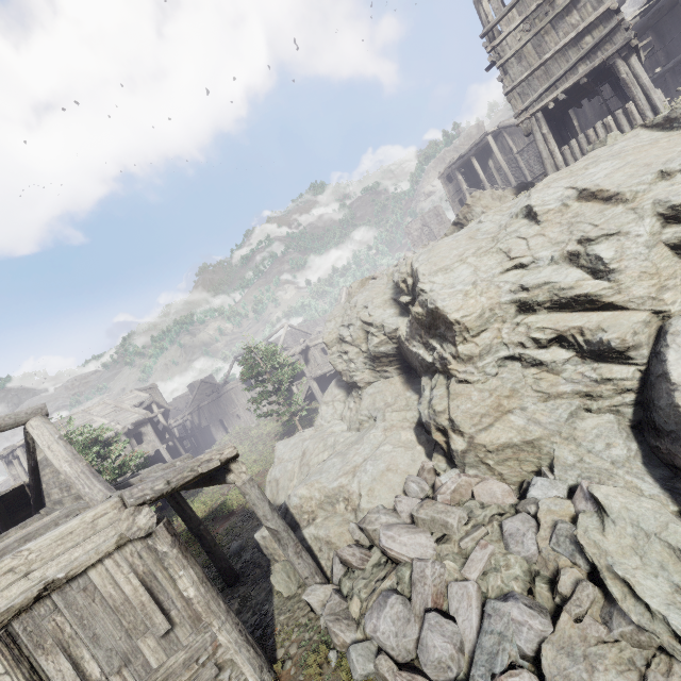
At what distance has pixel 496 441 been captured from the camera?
744cm

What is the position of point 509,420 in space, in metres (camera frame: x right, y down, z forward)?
(3.72, 1.77, 7.50)

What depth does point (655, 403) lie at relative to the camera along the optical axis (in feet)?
19.7

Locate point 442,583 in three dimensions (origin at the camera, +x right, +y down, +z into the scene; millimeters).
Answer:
(1737, 4156, 5820)

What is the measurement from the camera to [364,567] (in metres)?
7.67

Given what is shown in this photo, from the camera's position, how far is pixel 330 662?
6449 mm

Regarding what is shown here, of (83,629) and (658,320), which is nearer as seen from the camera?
(83,629)

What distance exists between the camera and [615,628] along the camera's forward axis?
443 cm

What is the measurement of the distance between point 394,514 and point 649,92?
50.7 feet

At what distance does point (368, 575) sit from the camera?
7418mm

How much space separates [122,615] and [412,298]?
10186 mm

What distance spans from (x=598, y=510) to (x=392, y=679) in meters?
4.13

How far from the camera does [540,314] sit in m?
7.66

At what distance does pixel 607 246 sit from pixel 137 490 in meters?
10.3

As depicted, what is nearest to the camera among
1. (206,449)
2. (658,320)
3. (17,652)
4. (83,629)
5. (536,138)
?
(17,652)

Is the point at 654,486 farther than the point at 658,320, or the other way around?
the point at 658,320

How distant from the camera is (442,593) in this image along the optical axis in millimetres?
5742

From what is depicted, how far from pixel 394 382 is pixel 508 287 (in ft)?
21.5

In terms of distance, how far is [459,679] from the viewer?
4.87m

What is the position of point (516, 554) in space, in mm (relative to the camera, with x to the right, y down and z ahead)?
(2994, 3645, 5789)

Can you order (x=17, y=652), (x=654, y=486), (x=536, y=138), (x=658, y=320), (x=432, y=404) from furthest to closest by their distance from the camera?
(x=536, y=138)
(x=432, y=404)
(x=658, y=320)
(x=654, y=486)
(x=17, y=652)

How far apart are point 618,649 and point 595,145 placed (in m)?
11.7

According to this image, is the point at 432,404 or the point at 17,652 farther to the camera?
the point at 432,404
